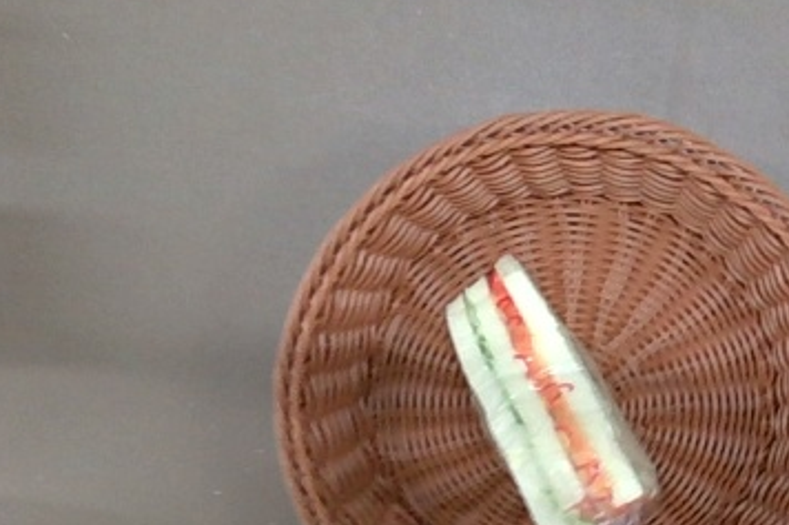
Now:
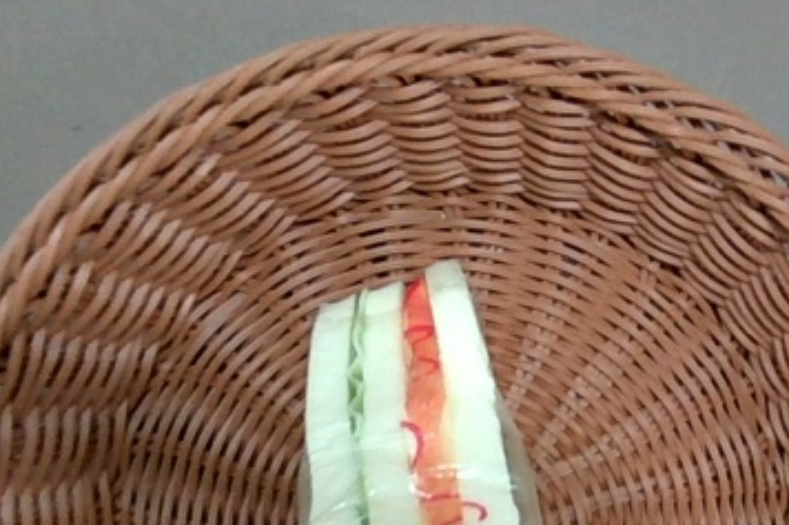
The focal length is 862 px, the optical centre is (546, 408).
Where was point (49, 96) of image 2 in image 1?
[251, 244]
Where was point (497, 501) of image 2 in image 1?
[575, 379]
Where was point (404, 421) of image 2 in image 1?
[515, 355]
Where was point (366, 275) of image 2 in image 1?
[462, 277]
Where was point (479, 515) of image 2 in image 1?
[569, 388]
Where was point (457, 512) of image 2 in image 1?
[557, 391]
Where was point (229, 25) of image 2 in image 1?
[328, 162]
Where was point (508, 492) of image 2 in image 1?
[579, 372]
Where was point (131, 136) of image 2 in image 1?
[320, 260]
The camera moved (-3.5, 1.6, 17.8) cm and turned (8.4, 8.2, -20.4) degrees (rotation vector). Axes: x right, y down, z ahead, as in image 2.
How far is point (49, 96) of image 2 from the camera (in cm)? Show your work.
Match in image 1: (251, 244)
Lens distortion: small
Corrected for the turn = (251, 244) rotated by (-8.4, -8.2, 20.4) degrees = (175, 248)
Shift in y = 248 - 96 = 152 px
Pixels from centre = 248 - 408 = -160 px
Depth = (focal length * move down - pixels from centre * move ahead) / shift = (862 * 1.6 - (-160) * 17.8) / 152 = (1379.2 - (-2848)) / 152 = 4227.2 / 152 = 27.8 cm
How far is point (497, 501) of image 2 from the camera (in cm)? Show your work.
Match in image 1: (575, 379)
Lens distortion: small
Corrected for the turn = (575, 379) rotated by (-8.4, -8.2, 20.4) degrees = (439, 494)
Shift in x = 439 - 497 = -58 px
Pixels from centre = 439 - 546 = -107 px
Depth = (focal length * move right - pixels from centre * move ahead) / shift = (862 * (-3.5) - (-107) * 17.8) / (-58) = (-3017 - (-1904.6)) / (-58) = -1112.4 / (-58) = 19.2 cm
